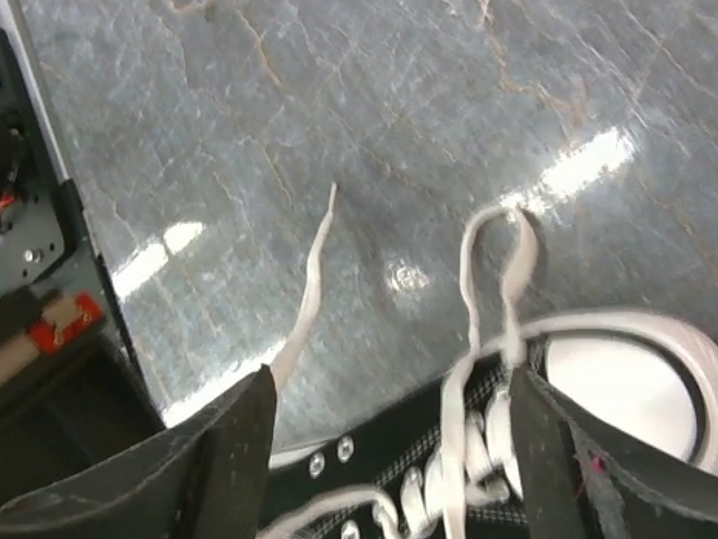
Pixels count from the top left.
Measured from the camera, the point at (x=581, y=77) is 0.247m away.
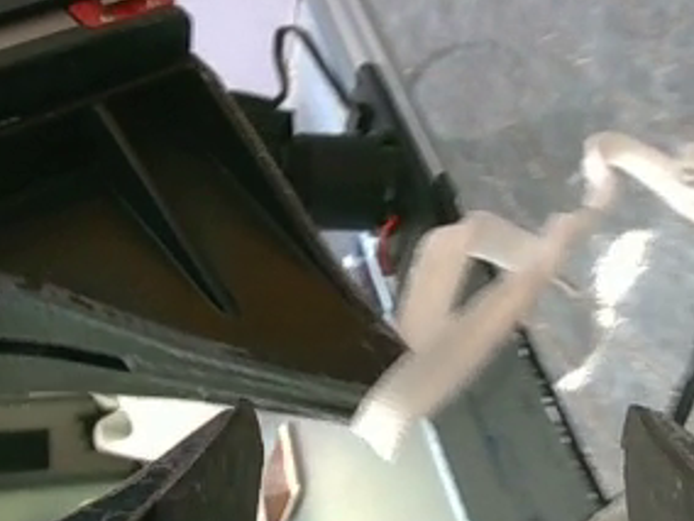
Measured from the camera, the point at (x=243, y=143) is 0.195m away.
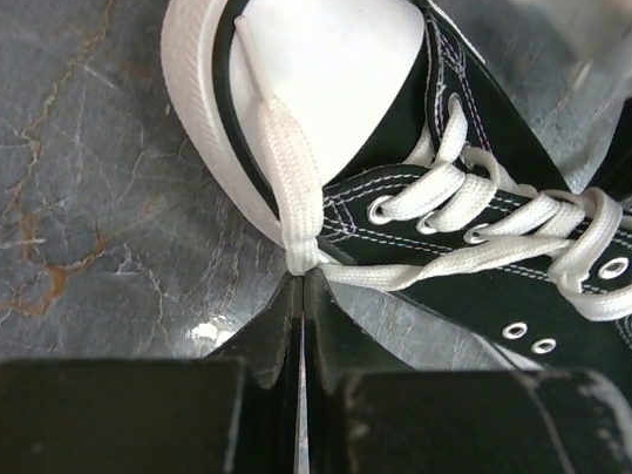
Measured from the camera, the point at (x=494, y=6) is 0.179m away.
